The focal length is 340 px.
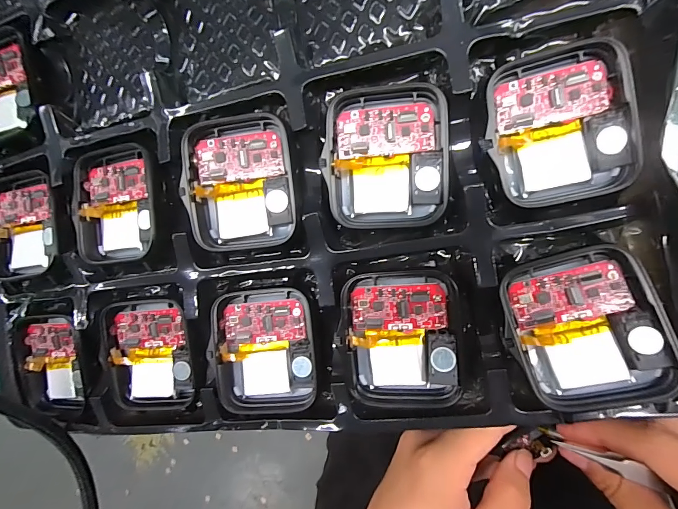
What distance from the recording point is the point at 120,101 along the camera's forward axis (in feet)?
0.430

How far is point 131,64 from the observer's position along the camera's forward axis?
12.9 cm

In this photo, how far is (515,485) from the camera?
0.635ft

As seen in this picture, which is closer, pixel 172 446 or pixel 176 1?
pixel 176 1

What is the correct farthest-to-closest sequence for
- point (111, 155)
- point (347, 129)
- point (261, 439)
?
1. point (261, 439)
2. point (111, 155)
3. point (347, 129)

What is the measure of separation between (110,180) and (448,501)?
21.9 centimetres

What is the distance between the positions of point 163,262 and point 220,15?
90 millimetres

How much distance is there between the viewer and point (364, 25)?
109 millimetres

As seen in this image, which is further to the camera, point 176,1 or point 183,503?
point 183,503

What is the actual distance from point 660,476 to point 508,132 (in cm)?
16.9

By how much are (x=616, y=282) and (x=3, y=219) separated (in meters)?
0.224

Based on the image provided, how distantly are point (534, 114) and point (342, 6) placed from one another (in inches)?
2.71

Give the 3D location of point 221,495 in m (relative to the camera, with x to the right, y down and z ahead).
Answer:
(-0.320, 0.657, 0.939)

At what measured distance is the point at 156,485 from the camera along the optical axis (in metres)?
0.964

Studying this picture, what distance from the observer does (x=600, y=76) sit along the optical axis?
0.097 metres

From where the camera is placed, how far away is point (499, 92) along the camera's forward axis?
0.102 meters

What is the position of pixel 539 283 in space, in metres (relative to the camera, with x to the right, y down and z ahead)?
(0.060, 0.009, 0.104)

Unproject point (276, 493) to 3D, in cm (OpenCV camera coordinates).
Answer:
(-16.4, 62.8, 90.8)

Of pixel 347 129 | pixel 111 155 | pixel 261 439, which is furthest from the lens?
pixel 261 439

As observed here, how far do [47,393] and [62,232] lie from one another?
7.2 cm

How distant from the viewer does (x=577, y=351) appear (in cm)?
9.9

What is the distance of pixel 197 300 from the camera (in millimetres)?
123
